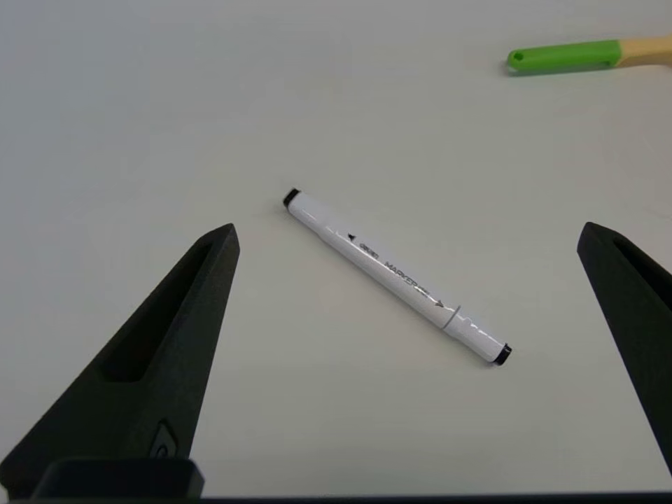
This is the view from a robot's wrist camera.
how far away is the spot at pixel (253, 243) from the camera in this shot

0.272 meters

Which is at a greater distance from the camera, the spot at pixel (376, 96) or the spot at pixel (349, 239)?

The spot at pixel (376, 96)

What depth does the camera see the spot at pixel (429, 153) at?

0.286 meters

